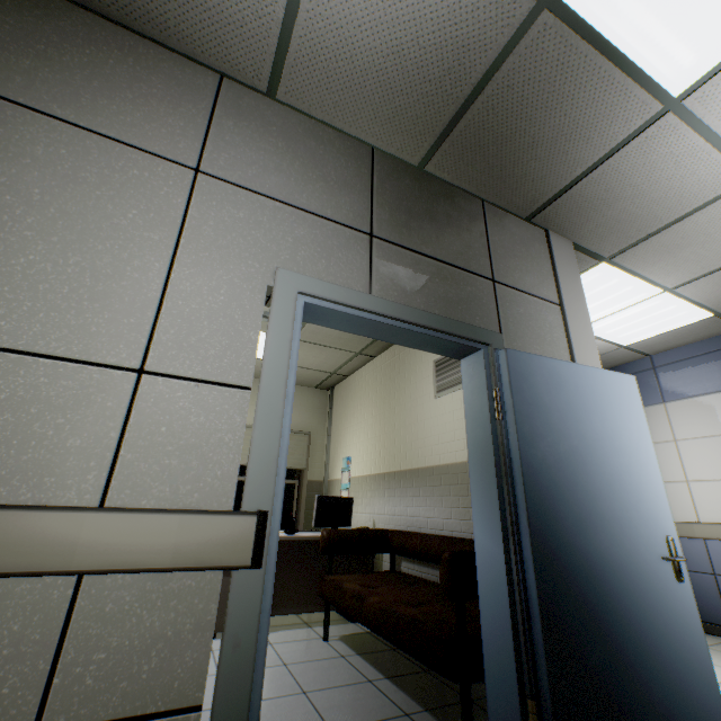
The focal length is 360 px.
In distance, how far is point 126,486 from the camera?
1179 millimetres

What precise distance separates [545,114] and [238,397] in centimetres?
228

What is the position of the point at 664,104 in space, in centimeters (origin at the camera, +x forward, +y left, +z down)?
(200, -169, -142)

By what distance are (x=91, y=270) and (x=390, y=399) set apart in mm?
3844

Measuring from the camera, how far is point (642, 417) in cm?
230

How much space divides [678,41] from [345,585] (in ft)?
13.4

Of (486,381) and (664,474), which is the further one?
(664,474)

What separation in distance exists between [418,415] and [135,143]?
344 cm

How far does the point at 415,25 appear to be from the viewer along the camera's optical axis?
1703 millimetres

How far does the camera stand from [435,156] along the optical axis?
7.64 ft

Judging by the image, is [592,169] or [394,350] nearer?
[592,169]

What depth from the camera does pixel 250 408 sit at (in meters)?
6.36

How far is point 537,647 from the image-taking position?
1.57 metres

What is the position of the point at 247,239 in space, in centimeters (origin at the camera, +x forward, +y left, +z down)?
(168, 53, -56)

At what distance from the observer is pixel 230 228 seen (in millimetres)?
1662

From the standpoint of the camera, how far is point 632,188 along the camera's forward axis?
8.23ft

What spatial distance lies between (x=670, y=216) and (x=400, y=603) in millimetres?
3515

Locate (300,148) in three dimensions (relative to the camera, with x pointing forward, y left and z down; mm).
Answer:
(2025, 339, -1193)

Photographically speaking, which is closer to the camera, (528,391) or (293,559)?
(528,391)

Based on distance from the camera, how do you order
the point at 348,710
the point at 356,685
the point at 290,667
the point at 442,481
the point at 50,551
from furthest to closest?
the point at 442,481, the point at 290,667, the point at 356,685, the point at 348,710, the point at 50,551

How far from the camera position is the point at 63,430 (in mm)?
1154

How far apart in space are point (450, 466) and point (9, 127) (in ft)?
11.9

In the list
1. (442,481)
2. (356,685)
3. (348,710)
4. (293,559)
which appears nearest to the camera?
(348,710)
